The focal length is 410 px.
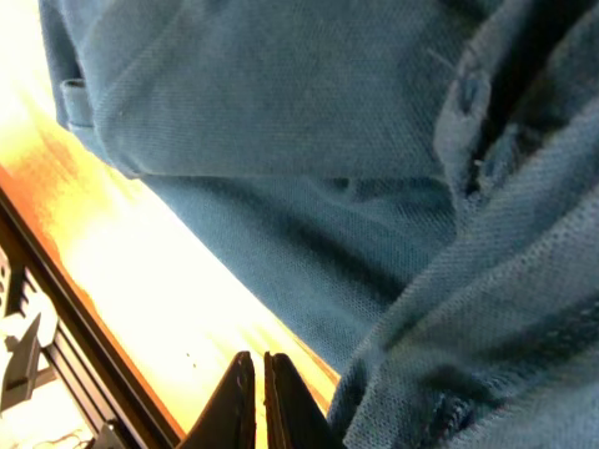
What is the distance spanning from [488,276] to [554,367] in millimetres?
21

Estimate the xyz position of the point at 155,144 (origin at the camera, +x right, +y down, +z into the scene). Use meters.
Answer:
(-0.047, -0.026, 0.130)

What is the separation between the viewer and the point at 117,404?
0.242 m

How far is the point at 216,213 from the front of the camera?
15.3 centimetres

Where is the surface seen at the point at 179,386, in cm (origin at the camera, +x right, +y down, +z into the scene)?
(-7.1, 9.5, 23.3)

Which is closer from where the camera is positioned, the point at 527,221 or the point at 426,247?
the point at 527,221

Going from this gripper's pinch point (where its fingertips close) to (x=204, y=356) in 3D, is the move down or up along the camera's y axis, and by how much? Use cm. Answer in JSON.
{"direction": "down", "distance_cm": 3.6}

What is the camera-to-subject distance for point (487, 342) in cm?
8.4

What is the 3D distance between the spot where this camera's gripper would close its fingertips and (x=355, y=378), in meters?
0.026

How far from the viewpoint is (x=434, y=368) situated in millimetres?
91

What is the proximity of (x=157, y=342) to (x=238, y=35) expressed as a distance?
0.193 metres

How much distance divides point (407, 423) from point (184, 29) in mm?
117

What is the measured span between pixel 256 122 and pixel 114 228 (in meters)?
0.167

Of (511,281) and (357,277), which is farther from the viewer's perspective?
(357,277)

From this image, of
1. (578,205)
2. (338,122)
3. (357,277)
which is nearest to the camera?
(578,205)

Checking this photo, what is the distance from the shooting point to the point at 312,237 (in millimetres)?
136

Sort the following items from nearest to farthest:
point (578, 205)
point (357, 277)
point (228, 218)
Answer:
point (578, 205) < point (357, 277) < point (228, 218)

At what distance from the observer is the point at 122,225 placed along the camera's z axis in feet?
0.756

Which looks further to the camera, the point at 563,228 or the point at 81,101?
the point at 81,101

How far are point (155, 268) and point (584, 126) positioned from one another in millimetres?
203

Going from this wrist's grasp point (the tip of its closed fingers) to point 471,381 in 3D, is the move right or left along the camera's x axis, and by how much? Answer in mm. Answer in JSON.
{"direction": "right", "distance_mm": 44}

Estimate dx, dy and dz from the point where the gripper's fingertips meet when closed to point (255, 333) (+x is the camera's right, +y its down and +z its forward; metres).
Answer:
(-0.013, 0.016, 0.093)

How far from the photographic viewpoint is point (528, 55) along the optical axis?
2.88 inches

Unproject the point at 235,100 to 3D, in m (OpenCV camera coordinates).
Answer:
(-0.017, -0.033, 0.107)

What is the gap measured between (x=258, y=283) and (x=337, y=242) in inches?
1.57

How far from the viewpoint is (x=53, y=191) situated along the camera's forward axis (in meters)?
0.270

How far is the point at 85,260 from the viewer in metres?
0.265
